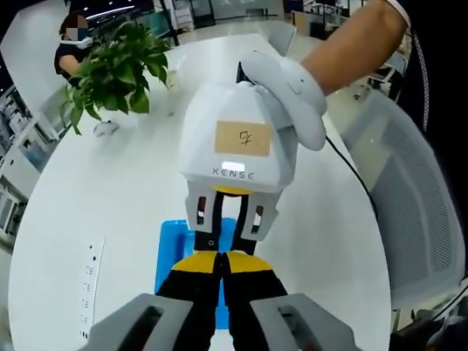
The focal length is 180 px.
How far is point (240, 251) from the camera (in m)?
0.160
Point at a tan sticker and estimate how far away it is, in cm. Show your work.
Location: (237, 137)
Edge pixels: (216, 136), (271, 140)
Span in the image = √((271 - 216)² + (140 - 136)²) = 55 px
True span ≈ 2.6 cm
Depth = focal length · true span / span in the image = 180 · 2.6 / 55 = 8.5 cm
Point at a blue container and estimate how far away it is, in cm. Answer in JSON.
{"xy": [176, 237], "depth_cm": 30.7}
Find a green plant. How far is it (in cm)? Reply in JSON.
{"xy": [113, 82], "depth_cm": 40.2}
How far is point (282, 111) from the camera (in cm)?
8.7
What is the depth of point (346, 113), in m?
1.588
